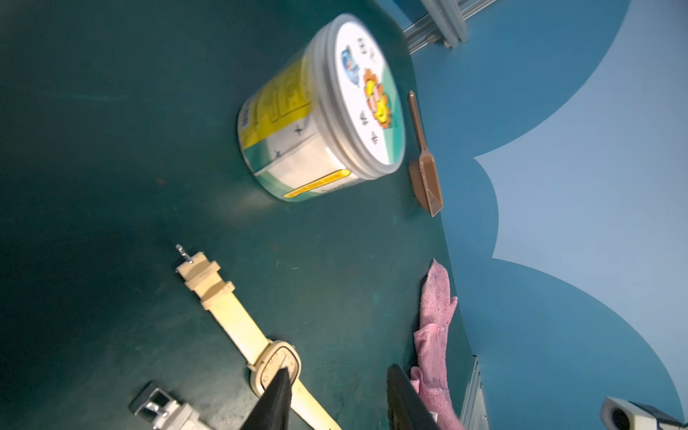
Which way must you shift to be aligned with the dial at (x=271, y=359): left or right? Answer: Left.
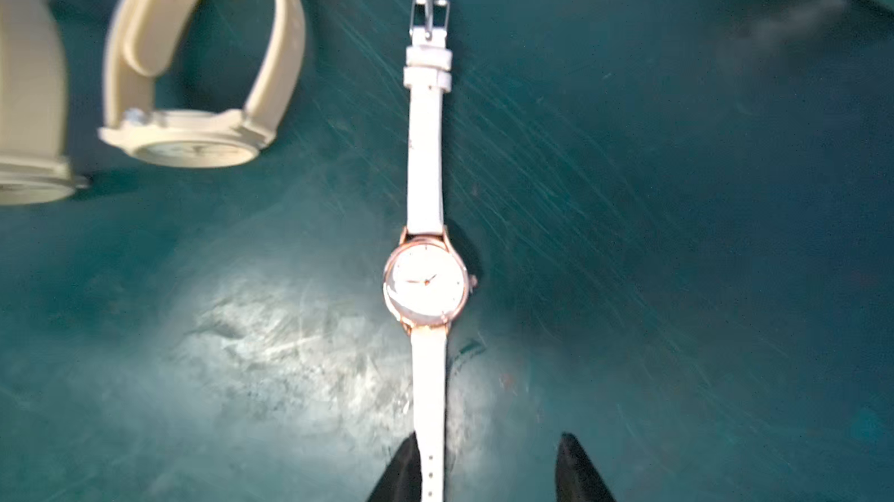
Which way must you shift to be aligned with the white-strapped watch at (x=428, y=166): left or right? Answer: Left.
